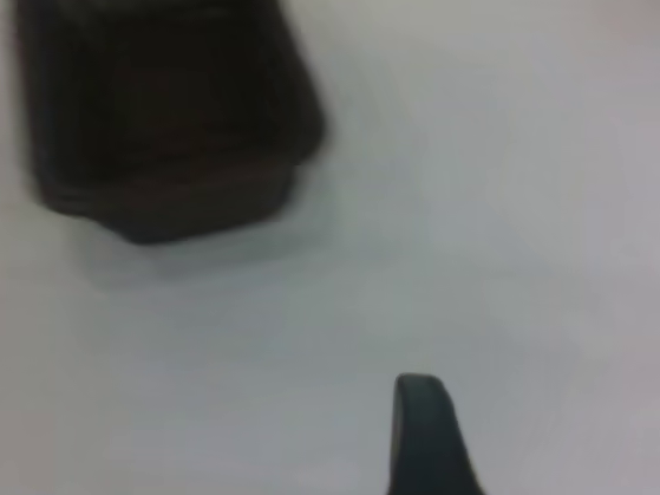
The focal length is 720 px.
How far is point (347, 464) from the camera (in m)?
0.442
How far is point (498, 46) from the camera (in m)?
0.638
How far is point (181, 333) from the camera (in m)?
0.494
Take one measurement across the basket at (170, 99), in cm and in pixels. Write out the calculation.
Actual size ≈ 17.5 cm
Opposite edges: (23, 100), (319, 100)
Size in the image = 319 - 23 = 296 px
